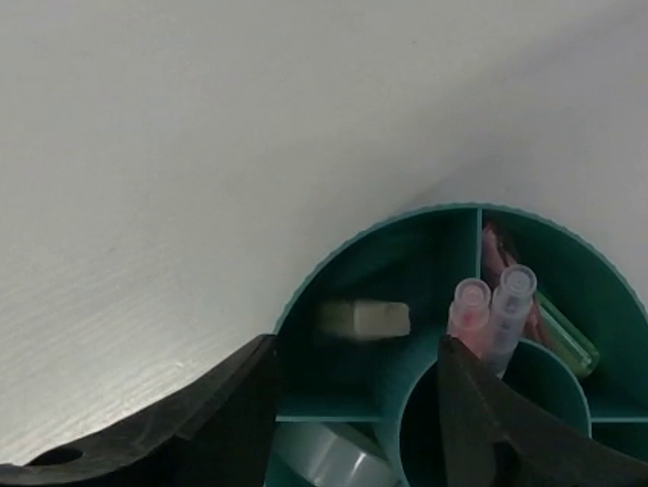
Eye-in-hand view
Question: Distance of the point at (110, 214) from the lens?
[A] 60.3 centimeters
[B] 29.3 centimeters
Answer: B

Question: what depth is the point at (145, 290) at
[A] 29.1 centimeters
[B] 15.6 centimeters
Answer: A

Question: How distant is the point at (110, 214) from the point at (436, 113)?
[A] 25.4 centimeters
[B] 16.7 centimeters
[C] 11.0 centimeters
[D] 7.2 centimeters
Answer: B

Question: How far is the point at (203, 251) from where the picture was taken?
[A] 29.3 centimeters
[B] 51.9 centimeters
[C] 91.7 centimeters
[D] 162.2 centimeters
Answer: A

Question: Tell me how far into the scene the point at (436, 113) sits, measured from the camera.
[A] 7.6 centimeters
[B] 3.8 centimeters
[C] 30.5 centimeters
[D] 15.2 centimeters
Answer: C

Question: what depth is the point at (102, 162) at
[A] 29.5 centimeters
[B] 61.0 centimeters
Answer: A

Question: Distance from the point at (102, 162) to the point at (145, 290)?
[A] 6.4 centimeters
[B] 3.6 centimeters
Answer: A

